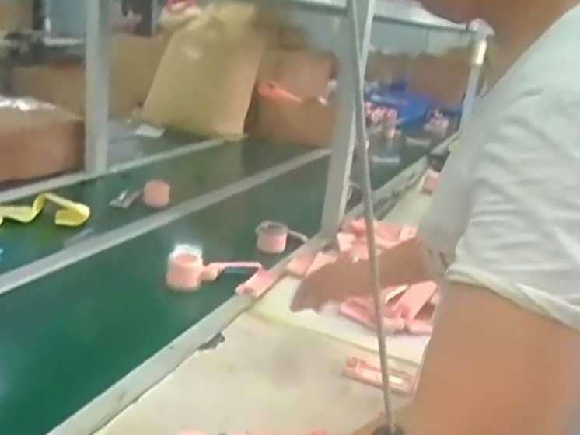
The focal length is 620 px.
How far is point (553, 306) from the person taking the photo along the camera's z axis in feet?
1.235

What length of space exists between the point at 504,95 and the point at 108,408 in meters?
0.558

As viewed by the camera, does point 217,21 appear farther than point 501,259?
Yes

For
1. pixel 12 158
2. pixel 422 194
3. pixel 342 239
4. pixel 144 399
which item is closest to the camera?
pixel 144 399

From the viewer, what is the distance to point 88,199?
5.652 feet

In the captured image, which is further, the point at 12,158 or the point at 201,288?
the point at 12,158

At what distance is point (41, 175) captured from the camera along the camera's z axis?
1.683m

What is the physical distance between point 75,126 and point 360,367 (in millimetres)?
1239

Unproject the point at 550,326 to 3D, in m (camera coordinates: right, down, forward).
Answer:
(0.160, 0.067, 0.379)

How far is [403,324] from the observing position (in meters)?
1.009

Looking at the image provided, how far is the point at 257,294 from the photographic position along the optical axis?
1.077 metres

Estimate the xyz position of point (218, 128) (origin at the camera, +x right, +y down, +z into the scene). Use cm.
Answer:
(-29.3, -36.6, 253.7)

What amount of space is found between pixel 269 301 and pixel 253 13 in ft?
3.835

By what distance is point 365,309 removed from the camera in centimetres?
105.3

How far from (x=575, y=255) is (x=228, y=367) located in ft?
1.811

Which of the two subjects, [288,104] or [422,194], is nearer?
[422,194]

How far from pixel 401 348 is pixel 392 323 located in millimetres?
66

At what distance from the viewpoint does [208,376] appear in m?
0.808

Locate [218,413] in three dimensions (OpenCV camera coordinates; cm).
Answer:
(-8.9, 24.6, 77.1)

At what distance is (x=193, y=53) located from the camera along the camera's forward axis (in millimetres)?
2219

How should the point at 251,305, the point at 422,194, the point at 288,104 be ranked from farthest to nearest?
the point at 288,104 → the point at 422,194 → the point at 251,305

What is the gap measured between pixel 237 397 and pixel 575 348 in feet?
1.641

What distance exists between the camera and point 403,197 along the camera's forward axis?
80.25 inches
